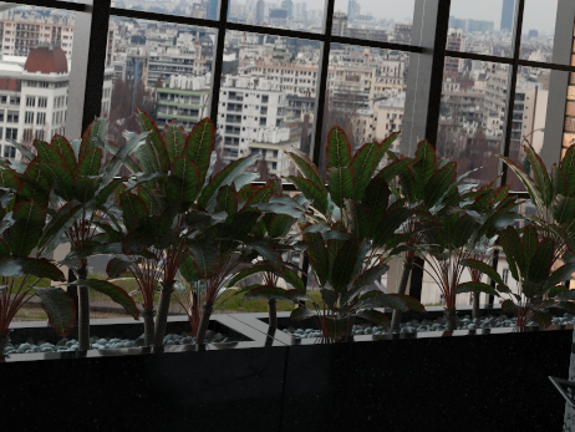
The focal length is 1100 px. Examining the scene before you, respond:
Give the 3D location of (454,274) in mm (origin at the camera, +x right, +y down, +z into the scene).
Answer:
(545, 190, 3589)

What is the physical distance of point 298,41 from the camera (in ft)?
11.8

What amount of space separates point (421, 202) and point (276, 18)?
2.49 feet

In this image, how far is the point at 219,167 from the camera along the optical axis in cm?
354

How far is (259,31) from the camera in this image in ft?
11.6

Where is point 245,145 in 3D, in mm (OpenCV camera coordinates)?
(-134, -229, 3576)

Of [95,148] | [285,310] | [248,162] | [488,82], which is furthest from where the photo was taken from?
[488,82]

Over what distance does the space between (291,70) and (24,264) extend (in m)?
1.29

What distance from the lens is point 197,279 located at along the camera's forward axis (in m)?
3.24

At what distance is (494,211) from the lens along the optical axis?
3.45m

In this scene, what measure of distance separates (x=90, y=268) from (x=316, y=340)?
733 millimetres

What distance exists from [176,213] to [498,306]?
143cm

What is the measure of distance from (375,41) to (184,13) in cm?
71

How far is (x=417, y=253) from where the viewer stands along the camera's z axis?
12.3 ft

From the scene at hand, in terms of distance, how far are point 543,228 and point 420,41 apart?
0.78 m

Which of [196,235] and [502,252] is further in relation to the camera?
[502,252]

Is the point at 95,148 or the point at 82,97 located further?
the point at 82,97

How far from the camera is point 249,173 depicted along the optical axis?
125 inches

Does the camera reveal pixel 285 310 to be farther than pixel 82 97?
Yes

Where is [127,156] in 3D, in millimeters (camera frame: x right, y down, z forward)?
(-427, -162, 3002)

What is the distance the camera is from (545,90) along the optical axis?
4.17m

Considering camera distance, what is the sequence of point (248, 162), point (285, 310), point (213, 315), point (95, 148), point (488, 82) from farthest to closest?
1. point (488, 82)
2. point (285, 310)
3. point (213, 315)
4. point (248, 162)
5. point (95, 148)

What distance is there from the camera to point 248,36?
3517 millimetres
